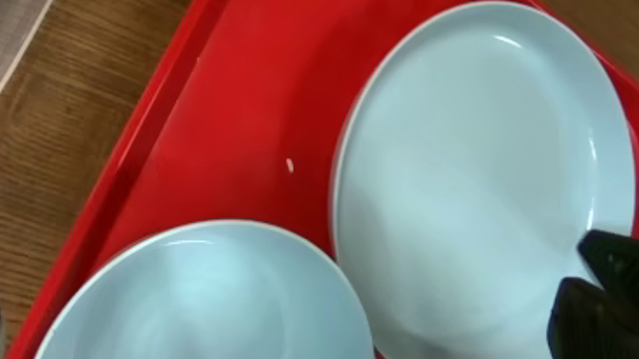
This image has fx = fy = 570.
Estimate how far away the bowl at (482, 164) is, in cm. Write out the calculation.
Actual size ~ 18.5 cm
Edges: (384, 354), (571, 31)
Size in the image = sqrt((571 - 384)**2 + (354 - 31)**2) = 373 px
Depth = focal length * actual size / size in the image = 570 * 18.5 / 373 = 28.3 cm
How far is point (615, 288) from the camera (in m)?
0.28
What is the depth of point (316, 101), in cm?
25.3
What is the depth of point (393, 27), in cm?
26.9
